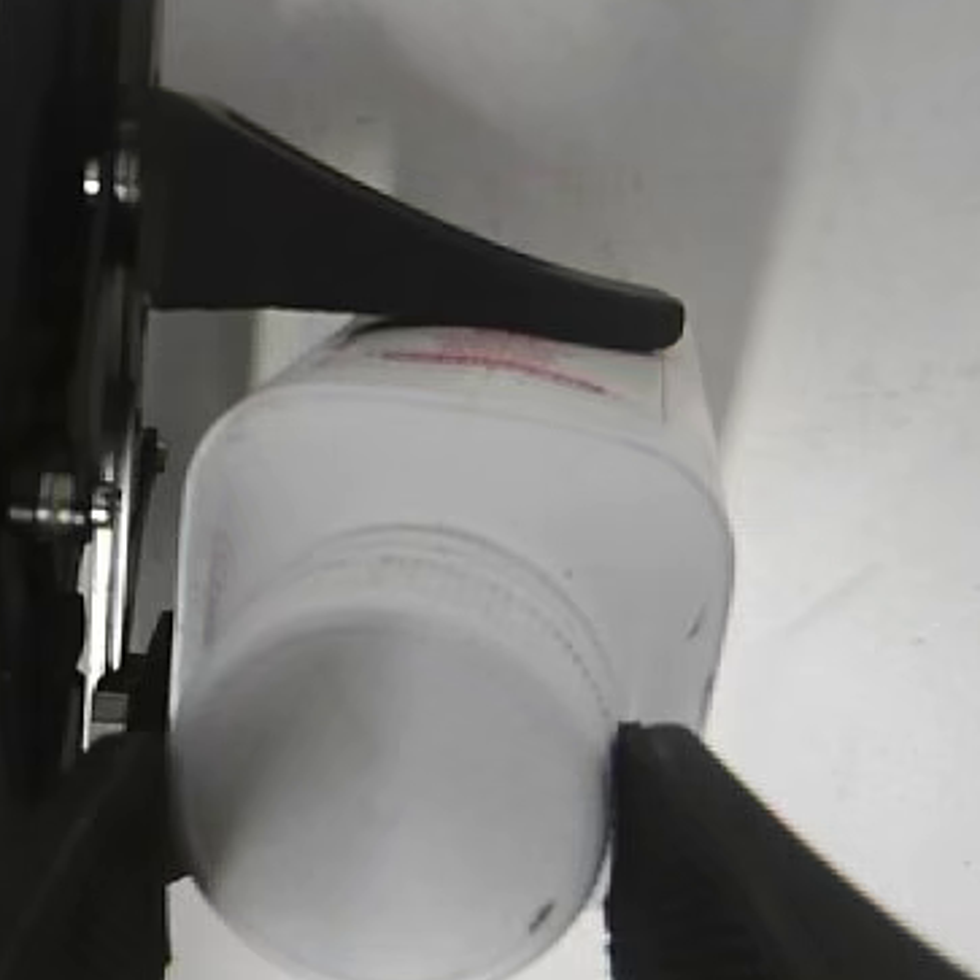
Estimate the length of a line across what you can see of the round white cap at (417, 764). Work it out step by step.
Real size ≈ 3.8 cm
Edges: (176, 764), (606, 764)
Size in the image = 606 - 176 = 430 px
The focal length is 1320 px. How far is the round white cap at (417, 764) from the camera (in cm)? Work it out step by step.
Depth = focal length · real size / size in the image = 1320 · 3.8 / 430 = 11.7 cm
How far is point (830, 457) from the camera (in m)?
0.216
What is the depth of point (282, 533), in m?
0.136
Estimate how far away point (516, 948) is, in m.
0.117
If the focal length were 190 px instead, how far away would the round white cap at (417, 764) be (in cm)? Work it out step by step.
Depth = focal length · real size / size in the image = 190 · 3.8 / 430 = 1.7 cm
